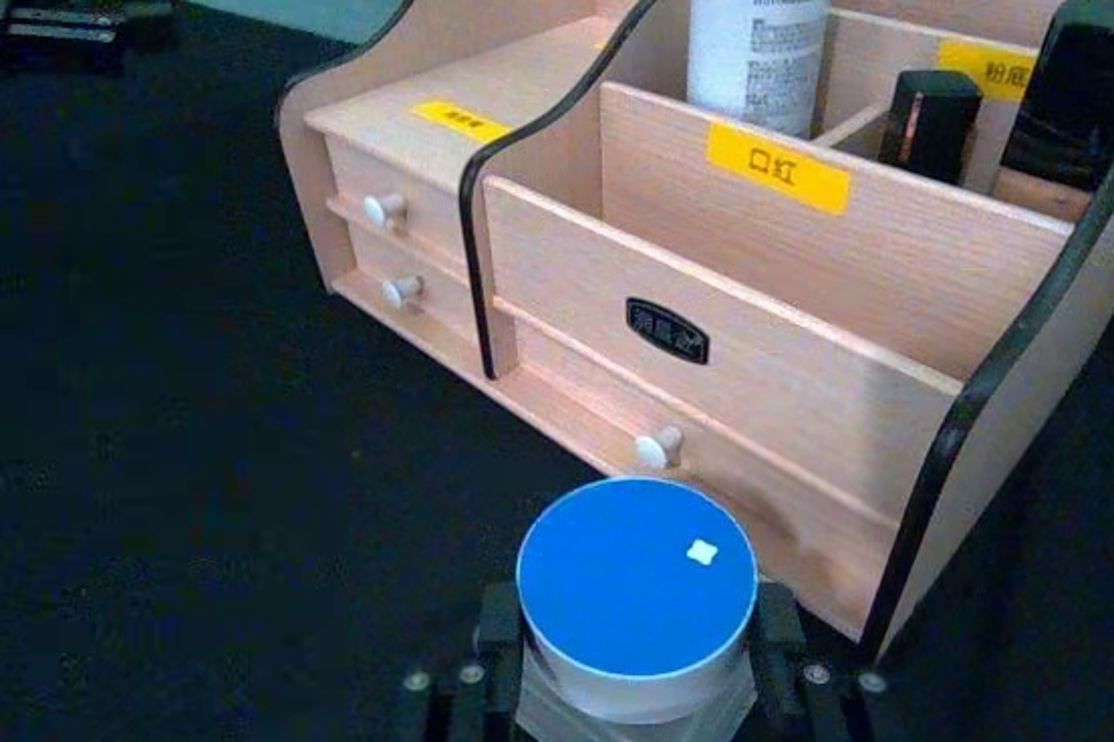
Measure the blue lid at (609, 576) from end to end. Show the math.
True size ≈ 4.6 cm
Edges: (518, 576), (756, 576)
Size in pixels = 756 - 518 = 238 px
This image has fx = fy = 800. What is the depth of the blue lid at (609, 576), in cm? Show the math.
Depth = focal length · true size / size in pixels = 800 · 4.6 / 238 = 15.5 cm
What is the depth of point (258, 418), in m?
0.304
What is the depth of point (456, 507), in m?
0.267
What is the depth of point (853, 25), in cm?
26.5
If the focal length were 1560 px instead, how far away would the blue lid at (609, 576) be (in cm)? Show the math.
Depth = focal length · true size / size in pixels = 1560 · 4.6 / 238 = 30.2 cm
